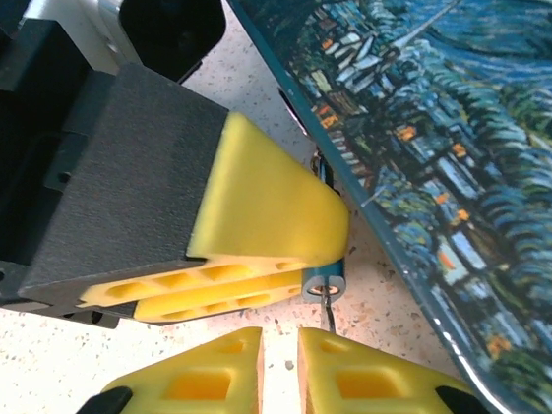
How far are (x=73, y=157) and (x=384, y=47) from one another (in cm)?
7.6

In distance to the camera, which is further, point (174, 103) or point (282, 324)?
point (282, 324)

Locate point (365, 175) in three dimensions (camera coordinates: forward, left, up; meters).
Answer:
(0.074, -0.017, 0.006)

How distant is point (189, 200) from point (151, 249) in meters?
0.013

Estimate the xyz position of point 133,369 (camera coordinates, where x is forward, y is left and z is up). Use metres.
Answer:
(0.176, 0.066, -0.075)

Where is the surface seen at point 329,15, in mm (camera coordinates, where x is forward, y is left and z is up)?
(96, -13, 48)

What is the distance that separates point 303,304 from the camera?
5.83 inches

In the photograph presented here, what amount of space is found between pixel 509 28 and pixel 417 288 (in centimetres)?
4.9

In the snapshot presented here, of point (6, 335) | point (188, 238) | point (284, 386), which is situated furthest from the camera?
point (6, 335)

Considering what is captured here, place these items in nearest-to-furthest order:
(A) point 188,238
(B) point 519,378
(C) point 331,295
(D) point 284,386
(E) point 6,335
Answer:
(B) point 519,378 < (A) point 188,238 < (C) point 331,295 < (D) point 284,386 < (E) point 6,335

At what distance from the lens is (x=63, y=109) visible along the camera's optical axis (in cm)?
10.0

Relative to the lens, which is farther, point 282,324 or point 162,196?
point 282,324

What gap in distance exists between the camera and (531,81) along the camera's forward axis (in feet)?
0.206

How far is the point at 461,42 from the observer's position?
7.2cm

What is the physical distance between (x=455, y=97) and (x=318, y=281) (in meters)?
0.051

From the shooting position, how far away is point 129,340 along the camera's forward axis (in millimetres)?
185

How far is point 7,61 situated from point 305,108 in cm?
7.2

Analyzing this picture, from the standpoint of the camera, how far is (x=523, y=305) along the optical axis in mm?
53

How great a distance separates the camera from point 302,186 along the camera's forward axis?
9.2 cm

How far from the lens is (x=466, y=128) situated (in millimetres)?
66

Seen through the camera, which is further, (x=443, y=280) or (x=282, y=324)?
(x=282, y=324)

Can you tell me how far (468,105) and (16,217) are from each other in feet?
0.334

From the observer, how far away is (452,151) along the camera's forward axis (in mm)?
66
